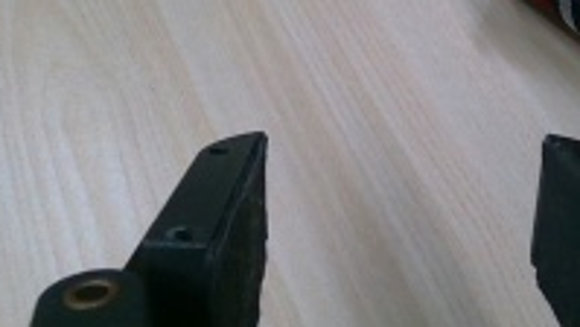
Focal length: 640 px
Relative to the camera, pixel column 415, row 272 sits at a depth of 0.160 metres.
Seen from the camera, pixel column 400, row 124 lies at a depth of 0.174 metres.
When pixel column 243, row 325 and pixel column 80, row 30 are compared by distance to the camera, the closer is pixel column 243, row 325.
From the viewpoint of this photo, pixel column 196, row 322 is 0.076 metres away.
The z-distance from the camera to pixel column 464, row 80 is 0.175 metres.
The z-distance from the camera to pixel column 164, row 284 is 0.076 metres.
